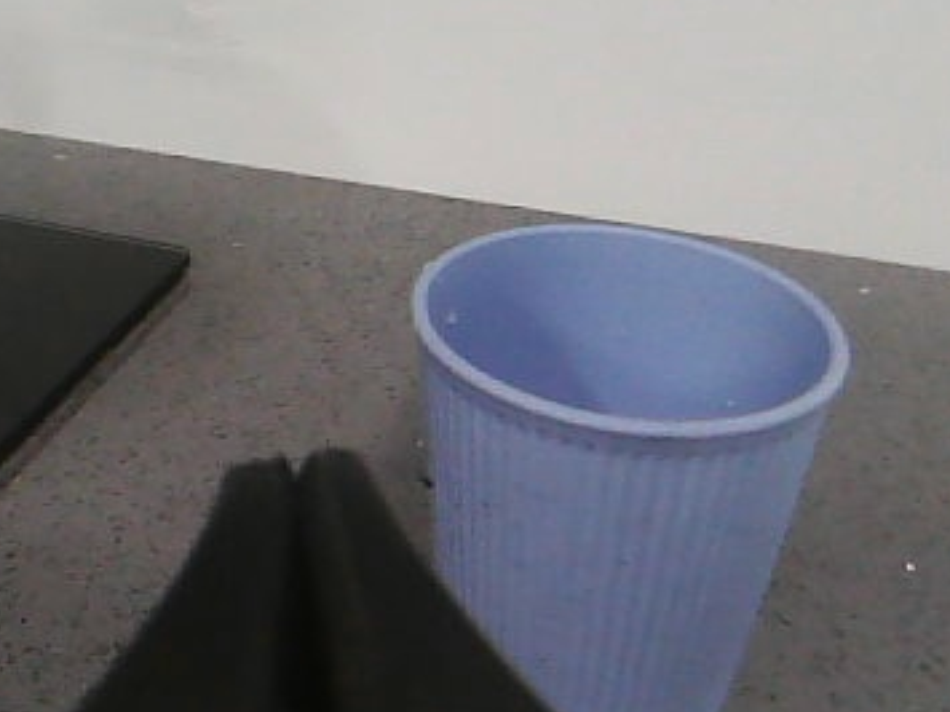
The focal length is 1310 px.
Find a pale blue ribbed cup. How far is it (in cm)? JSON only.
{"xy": [630, 384], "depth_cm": 30.3}
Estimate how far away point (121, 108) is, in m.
0.617
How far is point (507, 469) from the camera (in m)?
0.239
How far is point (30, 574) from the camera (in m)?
0.346
